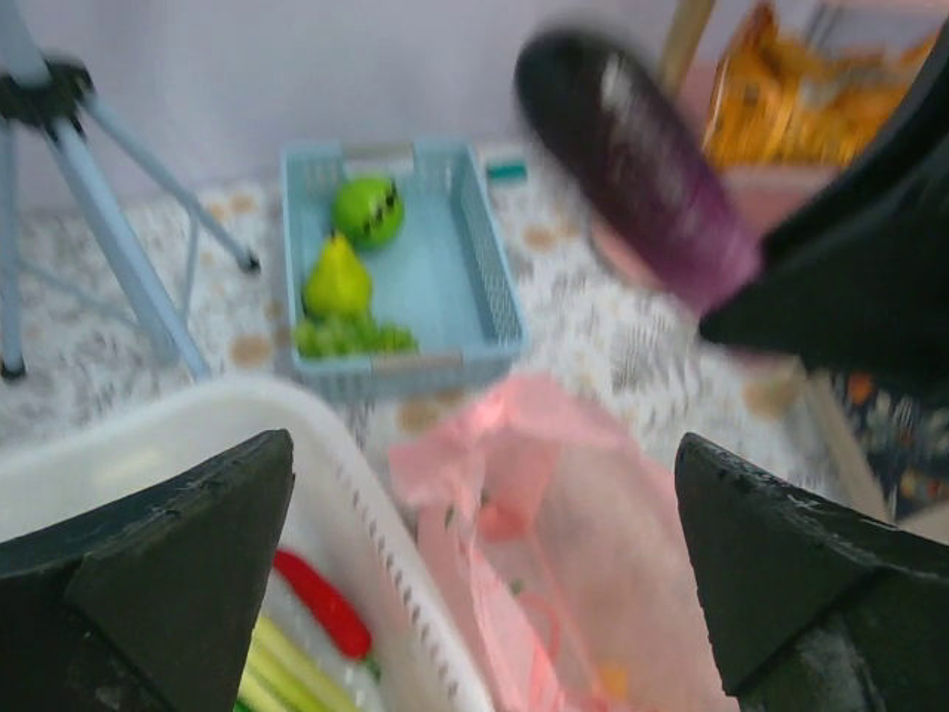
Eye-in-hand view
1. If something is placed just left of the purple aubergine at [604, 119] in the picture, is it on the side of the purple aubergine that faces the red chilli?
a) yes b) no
a
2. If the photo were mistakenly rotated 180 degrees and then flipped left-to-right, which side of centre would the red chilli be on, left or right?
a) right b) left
b
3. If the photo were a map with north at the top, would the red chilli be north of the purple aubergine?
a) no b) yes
a
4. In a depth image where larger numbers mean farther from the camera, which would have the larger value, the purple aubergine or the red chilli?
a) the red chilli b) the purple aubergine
a
